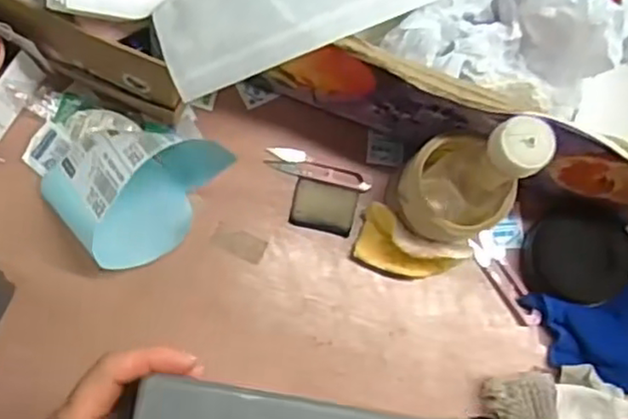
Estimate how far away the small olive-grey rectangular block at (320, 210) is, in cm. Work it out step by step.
Opposite edges: (292, 199), (357, 214)
Actual size ≈ 6.2 cm
Size in pixels = sqrt((357 - 292)^2 + (214 - 199)^2) = 67 px
Focal length ≈ 660 px
Depth = focal length * actual size / size in pixels = 660 * 6.2 / 67 = 61.1 cm
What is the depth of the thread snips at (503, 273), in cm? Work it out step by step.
Opposite edges: (477, 236), (531, 326)
Actual size ≈ 9.9 cm
Size in pixels = sqrt((531 - 477)^2 + (326 - 236)^2) = 105 px
Depth = focal length * actual size / size in pixels = 660 * 9.9 / 105 = 62.2 cm
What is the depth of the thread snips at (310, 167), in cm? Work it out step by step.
Opposite edges: (265, 151), (370, 189)
Actual size ≈ 10.6 cm
Size in pixels = sqrt((370 - 265)^2 + (189 - 151)^2) = 112 px
Depth = focal length * actual size / size in pixels = 660 * 10.6 / 112 = 62.5 cm
